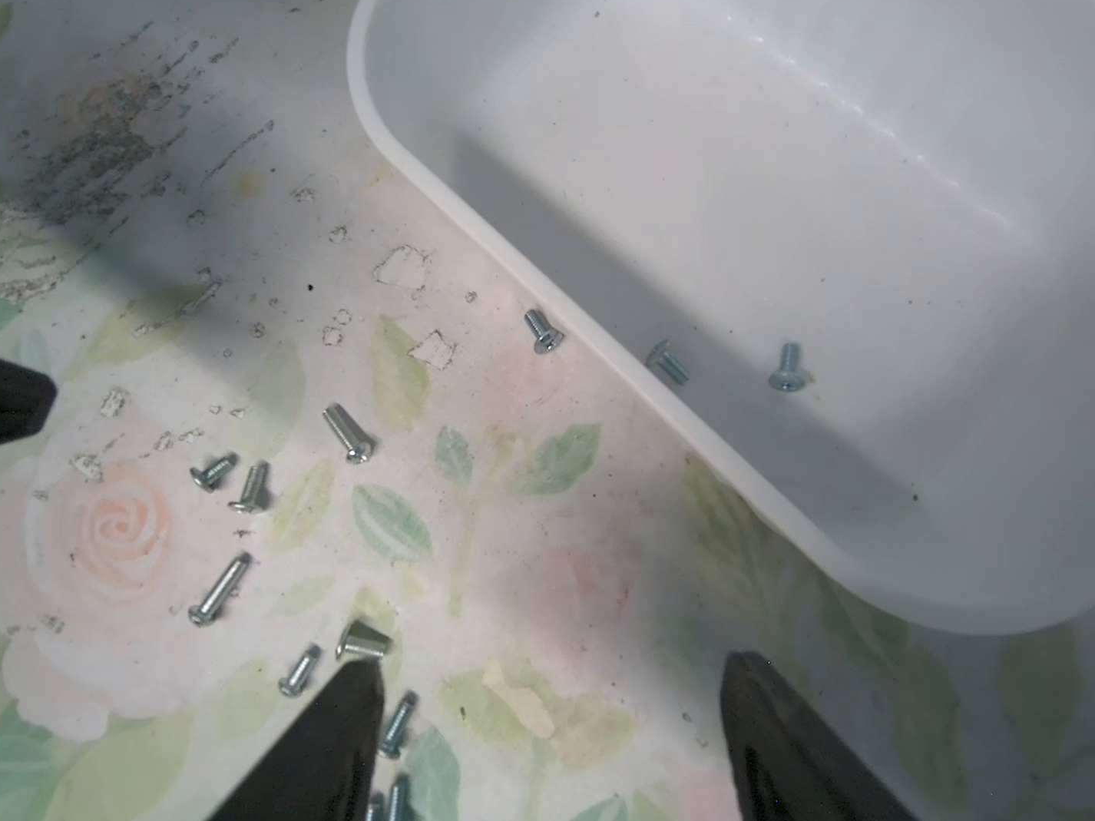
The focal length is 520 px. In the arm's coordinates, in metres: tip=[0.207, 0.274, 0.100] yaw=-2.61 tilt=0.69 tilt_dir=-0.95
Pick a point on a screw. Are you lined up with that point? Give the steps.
Screw: at (200, 612)
Going straight down, the gripper lands at: (556, 591)
Gap right in the image ~ -0.127 m
Gap up in the image ~ -0.007 m
Image right, in the arm's axes = (cos(yaw), sin(yaw)) = (cos(-2.61), sin(-2.61)) = (-0.862, -0.507)
Image up, in the arm's axes = (-sin(yaw), cos(yaw)) = (0.507, -0.862)
Move = gap right * image right + gap up * image up = -0.127 * (-0.862, -0.507) + (-0.007) * (0.507, -0.862) = (0.106, 0.070) m
Target = tip + move = (0.207, 0.274) + (0.106, 0.070) = (0.313, 0.344) m
Distance to move = sqrt(0.106**2 + 0.070**2) = 0.127 m
Lined up (within 0.02 m)? 0.127 >= 0.02, so no
